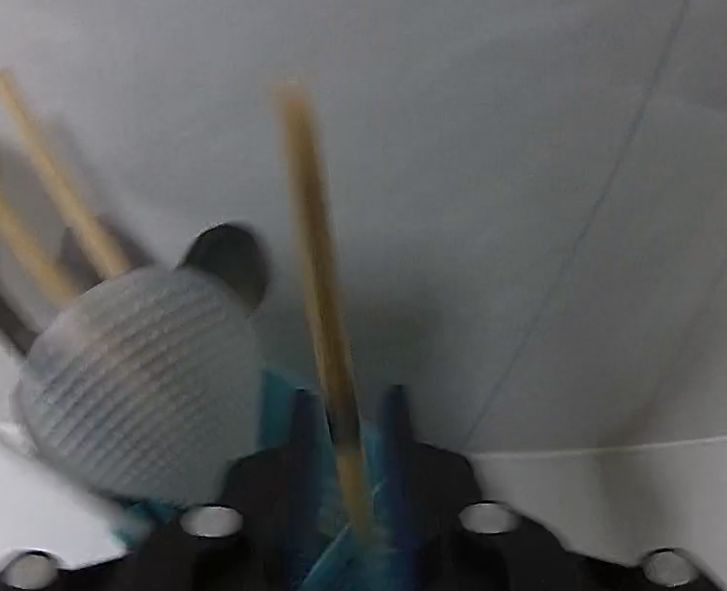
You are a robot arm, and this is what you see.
The spot at pixel (502, 212): less than 46 cm from camera?
Options: Yes | No
Yes
Where along the depth axis is the spot at pixel (209, 532), counting from the camera?
Options: 3.6 cm | 7.9 cm
7.9 cm
Please report how much more distance separates the camera from the spot at pixel (361, 195) than from the spot at pixel (282, 534).
Options: 5.7 cm | 1.8 cm | 3.2 cm | 10.1 cm
10.1 cm
Depth estimate for the spot at pixel (253, 256), please.
Options: 17.5 cm | 29.5 cm | 83.7 cm | 49.7 cm
17.5 cm
Work out how far the spot at pixel (11, 482) is from the camera's viewpoint.
Options: 14.7 cm | 27.4 cm
27.4 cm
How far is the spot at pixel (192, 549) from where the picture was taken?
Options: 7.5 cm | 14.6 cm | 3.9 cm | 2.0 cm
7.5 cm
If I drew a straight line from the spot at pixel (502, 212) to the spot at pixel (11, 482), how long would it be?
Options: 28.4 cm | 48.6 cm
28.4 cm
